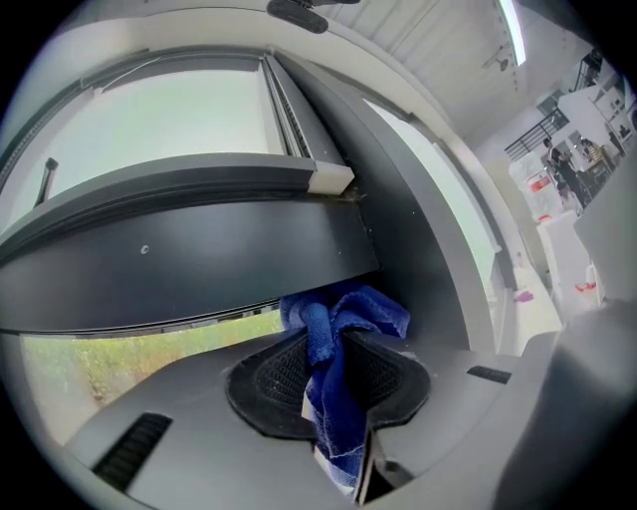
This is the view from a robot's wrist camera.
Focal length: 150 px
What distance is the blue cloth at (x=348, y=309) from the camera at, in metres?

0.100 metres

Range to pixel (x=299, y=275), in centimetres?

8.4 centimetres

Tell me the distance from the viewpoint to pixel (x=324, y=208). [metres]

0.101 metres

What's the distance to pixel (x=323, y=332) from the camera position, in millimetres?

86 millimetres

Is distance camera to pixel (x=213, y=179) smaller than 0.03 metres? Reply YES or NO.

NO

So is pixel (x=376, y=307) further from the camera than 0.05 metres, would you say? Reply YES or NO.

YES

